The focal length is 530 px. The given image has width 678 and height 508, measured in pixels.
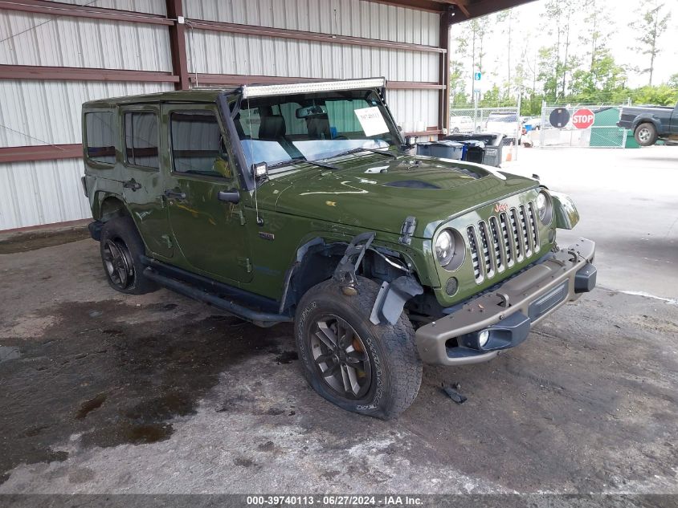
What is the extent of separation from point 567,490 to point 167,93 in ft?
12.7

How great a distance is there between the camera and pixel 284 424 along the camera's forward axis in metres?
3.16

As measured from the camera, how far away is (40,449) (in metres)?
3.00

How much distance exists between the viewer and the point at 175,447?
297cm

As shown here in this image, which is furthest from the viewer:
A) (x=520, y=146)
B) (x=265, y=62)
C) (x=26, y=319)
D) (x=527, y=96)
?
(x=527, y=96)

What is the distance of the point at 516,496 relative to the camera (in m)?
2.50

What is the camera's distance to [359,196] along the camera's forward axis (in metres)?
3.20

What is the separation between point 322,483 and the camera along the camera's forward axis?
2.63 meters

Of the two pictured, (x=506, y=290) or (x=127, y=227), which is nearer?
(x=506, y=290)

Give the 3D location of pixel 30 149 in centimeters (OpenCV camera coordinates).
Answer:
(-518, -175, 881)

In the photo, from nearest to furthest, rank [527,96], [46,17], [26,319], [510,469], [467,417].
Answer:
1. [510,469]
2. [467,417]
3. [26,319]
4. [46,17]
5. [527,96]

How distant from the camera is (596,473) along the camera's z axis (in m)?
2.65

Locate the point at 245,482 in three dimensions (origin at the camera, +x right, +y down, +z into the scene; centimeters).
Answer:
(-47, 116, 266)

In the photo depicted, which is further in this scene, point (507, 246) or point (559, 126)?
point (559, 126)

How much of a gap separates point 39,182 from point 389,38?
9067mm

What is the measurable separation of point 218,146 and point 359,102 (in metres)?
1.34

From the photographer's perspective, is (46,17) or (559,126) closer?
(46,17)

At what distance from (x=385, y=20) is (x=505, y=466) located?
42.4 feet

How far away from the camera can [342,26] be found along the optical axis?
12.6 m

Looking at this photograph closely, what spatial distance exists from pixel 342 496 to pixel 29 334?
139 inches

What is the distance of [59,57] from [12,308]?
17.5 ft

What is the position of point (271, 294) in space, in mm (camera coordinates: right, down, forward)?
(-472, 288, 3701)

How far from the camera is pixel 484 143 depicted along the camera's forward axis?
11760 mm
